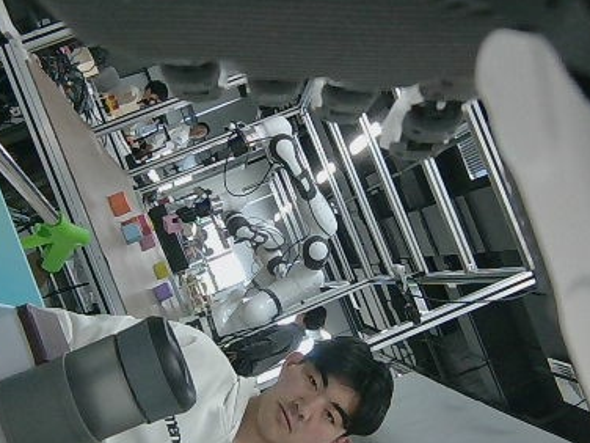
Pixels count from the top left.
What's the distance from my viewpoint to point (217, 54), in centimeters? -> Roughly 10.5 cm.
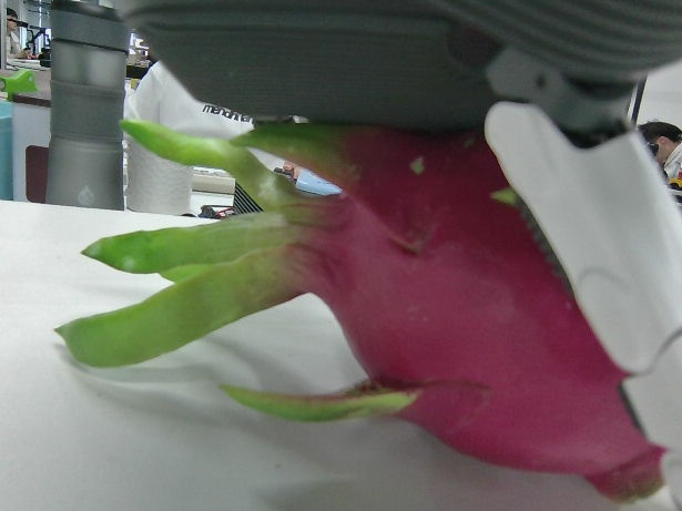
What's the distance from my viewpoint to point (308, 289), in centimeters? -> Roughly 14.6 cm.
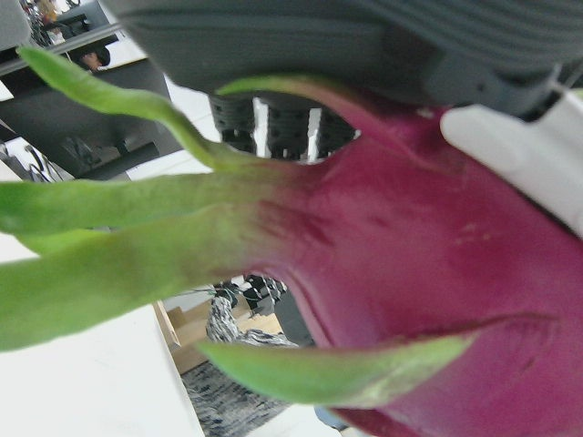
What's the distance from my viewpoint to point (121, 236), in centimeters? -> Roughly 11.6 cm.
